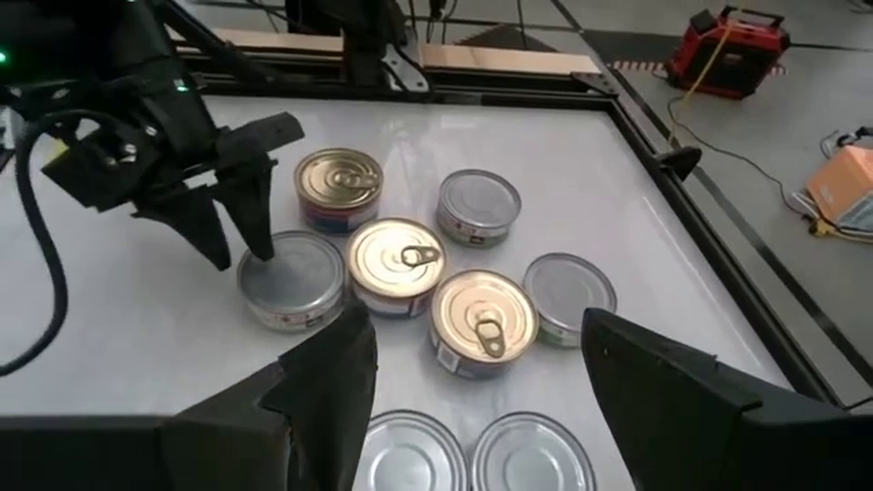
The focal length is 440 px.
Input: Because of the grey-lidded tin at x=289, y=284, which side of the frame is the risky lane, left or right?
A. right B. left
Output: B.
Input: Splitting the image down the middle, would the left piece hold less or more of the grey-lidded tin at x=289, y=284 than the right piece?
A. more B. less
Output: A.
